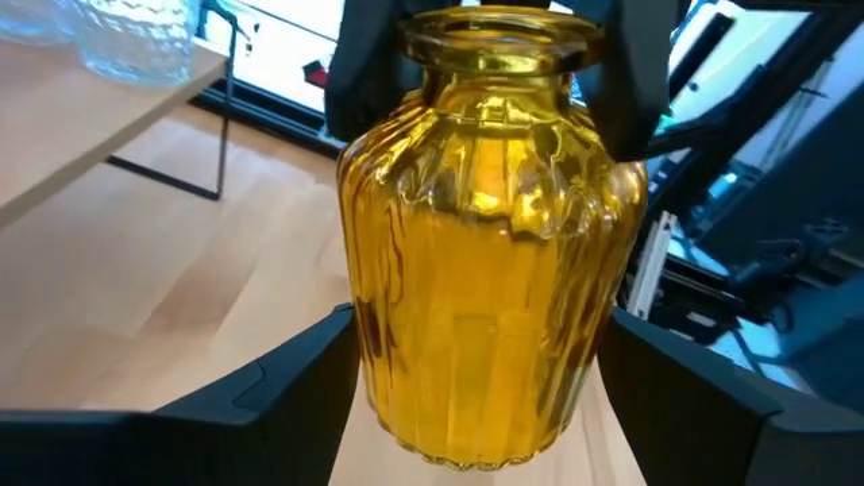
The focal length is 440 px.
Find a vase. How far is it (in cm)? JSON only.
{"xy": [471, 257], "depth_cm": 7.0}
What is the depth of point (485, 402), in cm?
8.6
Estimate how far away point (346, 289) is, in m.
0.412
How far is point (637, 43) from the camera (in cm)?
6.8
